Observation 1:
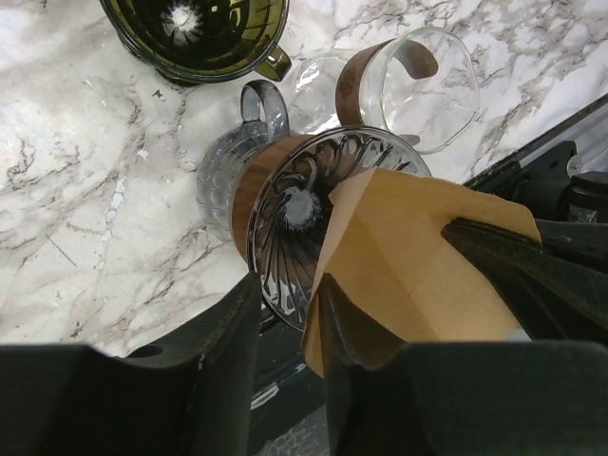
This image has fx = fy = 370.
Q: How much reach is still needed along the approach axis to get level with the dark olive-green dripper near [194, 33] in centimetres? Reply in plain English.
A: The gripper's remaining advance to be level with the dark olive-green dripper near [194, 33] is 21.1 cm.
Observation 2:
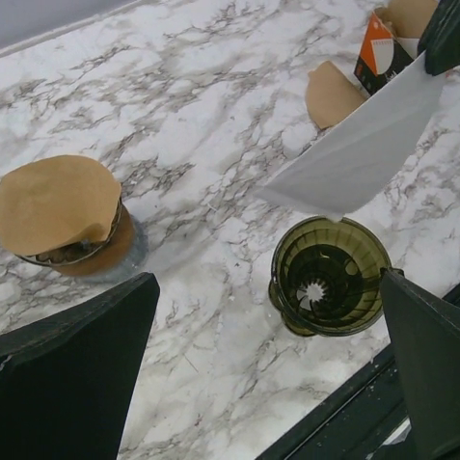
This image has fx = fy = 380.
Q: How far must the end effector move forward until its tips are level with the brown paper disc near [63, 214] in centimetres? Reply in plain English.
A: Moving straight along its axis, the tool tip reaches the level of the brown paper disc near [63, 214] after 16.2 cm.
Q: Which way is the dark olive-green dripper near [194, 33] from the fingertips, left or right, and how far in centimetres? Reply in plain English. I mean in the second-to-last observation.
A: Taken left-right from the claw, the dark olive-green dripper near [194, 33] is located 7.8 cm left.
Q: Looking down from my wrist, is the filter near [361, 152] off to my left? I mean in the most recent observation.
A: No
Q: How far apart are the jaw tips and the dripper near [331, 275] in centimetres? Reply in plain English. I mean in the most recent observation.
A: The Euclidean distance from the gripper fingertips to the dripper near [331, 275] is 24.5 cm.
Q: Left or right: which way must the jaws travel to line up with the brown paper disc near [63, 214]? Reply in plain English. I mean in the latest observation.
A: Relative to the end effector, the brown paper disc near [63, 214] falls on the left.
